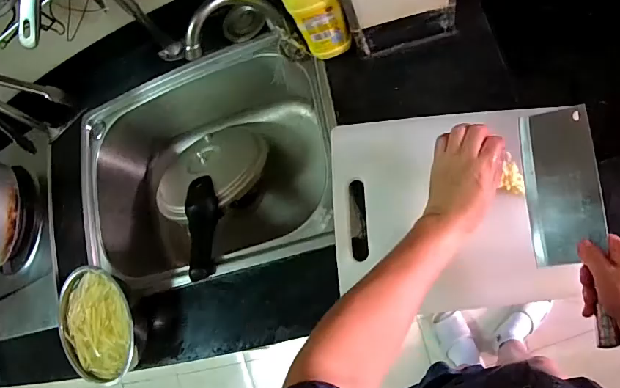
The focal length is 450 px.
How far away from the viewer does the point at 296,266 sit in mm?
644

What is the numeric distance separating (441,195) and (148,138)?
2.199 ft

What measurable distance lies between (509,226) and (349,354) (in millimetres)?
297

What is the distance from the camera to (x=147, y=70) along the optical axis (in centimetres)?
94.7

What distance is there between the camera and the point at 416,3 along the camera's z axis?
0.547 m

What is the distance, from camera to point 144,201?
38.57 inches

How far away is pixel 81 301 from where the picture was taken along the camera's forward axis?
685 mm

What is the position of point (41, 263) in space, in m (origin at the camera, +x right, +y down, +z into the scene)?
(-0.566, 0.130, 0.799)

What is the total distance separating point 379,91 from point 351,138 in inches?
5.18

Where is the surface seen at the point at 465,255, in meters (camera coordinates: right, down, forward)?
(0.202, 0.081, 0.560)

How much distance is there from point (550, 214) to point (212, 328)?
1.695ft

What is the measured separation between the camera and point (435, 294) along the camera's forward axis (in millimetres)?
574

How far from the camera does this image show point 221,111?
3.081 feet

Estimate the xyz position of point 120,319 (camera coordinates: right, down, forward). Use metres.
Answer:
(-0.312, 0.187, 0.649)

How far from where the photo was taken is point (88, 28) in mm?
664

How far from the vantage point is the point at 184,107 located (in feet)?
2.928
